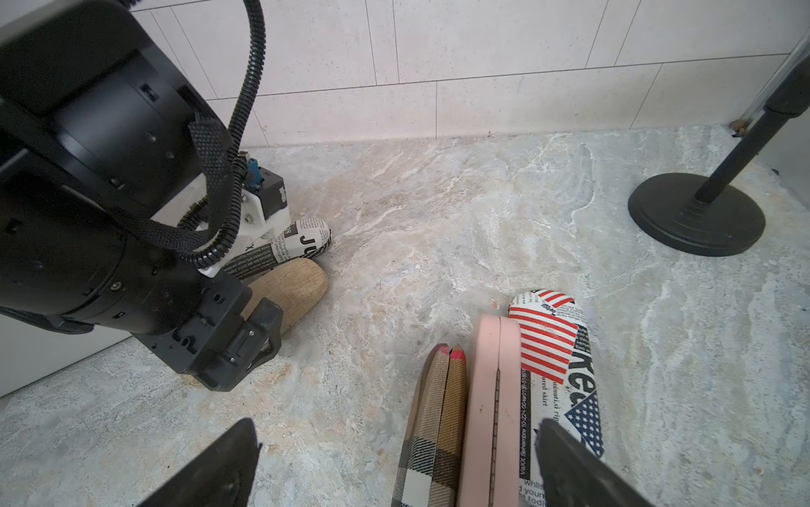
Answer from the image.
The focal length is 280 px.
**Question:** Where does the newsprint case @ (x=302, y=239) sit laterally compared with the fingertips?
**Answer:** 4.3 inches to the left

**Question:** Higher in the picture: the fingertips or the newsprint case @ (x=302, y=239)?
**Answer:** the newsprint case @ (x=302, y=239)

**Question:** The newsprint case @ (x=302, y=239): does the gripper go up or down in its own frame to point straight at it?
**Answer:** down

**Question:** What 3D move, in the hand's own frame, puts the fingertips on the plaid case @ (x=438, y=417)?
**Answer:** 1.2 inches to the right, 3.1 inches down and 2.6 inches forward

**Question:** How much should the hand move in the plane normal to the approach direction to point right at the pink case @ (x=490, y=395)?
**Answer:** 2.5 inches to the right and 2.4 inches down

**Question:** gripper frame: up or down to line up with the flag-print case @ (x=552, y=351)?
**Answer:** down

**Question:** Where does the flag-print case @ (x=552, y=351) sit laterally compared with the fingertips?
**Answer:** 5.0 inches to the right

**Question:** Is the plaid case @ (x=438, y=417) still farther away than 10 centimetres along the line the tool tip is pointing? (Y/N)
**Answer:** N

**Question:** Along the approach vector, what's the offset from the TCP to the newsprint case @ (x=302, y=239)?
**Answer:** 10.0 inches

